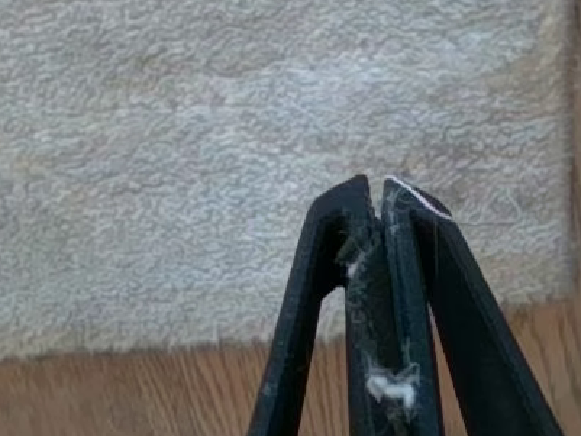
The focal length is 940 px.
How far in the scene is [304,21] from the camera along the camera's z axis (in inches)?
16.54

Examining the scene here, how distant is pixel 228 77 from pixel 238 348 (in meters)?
0.142

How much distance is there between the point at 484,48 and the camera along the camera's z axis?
1.348 feet

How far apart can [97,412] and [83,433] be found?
0.018 metres

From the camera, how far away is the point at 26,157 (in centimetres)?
46.1

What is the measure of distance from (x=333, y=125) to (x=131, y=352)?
6.69 inches

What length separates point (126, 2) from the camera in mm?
429

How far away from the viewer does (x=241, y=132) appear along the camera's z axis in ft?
1.441

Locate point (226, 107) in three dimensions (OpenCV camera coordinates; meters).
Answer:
(-0.029, -0.050, 0.437)

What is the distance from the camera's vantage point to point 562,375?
1.567ft

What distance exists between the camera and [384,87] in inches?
16.60

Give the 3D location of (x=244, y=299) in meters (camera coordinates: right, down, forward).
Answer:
(-0.022, 0.040, 0.457)

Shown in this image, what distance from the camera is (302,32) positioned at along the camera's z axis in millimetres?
422

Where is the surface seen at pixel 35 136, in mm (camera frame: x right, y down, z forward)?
(-122, -38, 456)

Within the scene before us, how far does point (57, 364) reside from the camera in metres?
0.509
